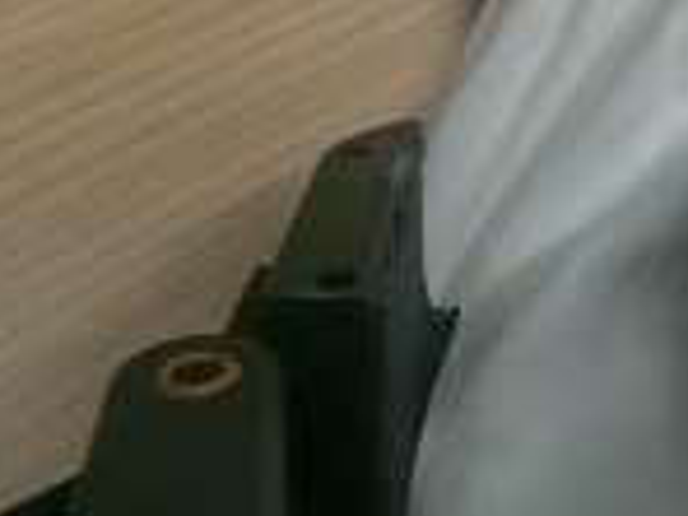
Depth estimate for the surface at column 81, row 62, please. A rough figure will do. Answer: About 12 cm.
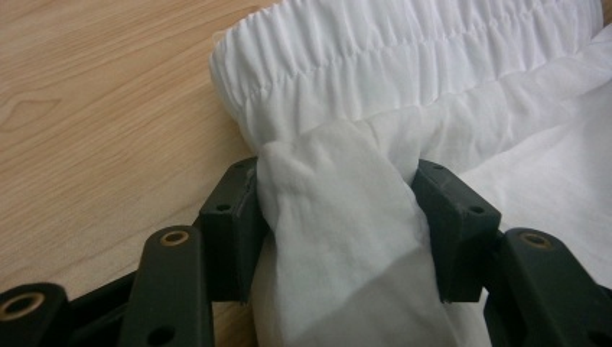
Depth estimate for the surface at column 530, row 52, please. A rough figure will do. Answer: About 12 cm.
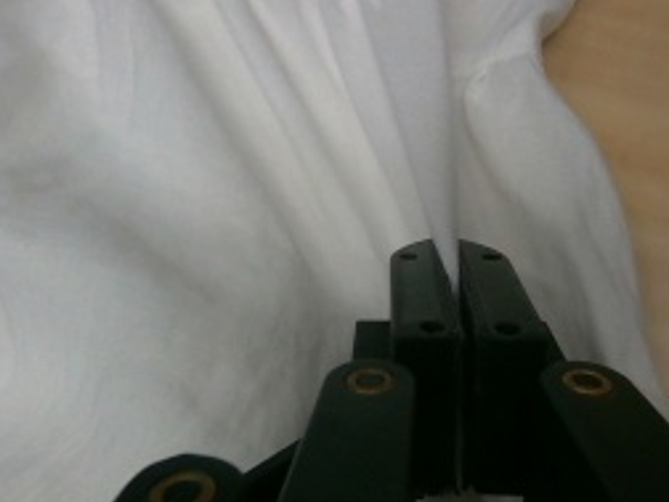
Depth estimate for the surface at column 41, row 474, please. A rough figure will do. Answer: About 13 cm.
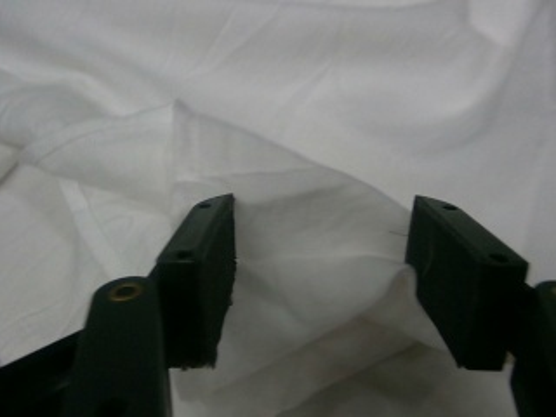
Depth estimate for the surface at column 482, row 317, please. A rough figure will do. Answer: About 7 cm.
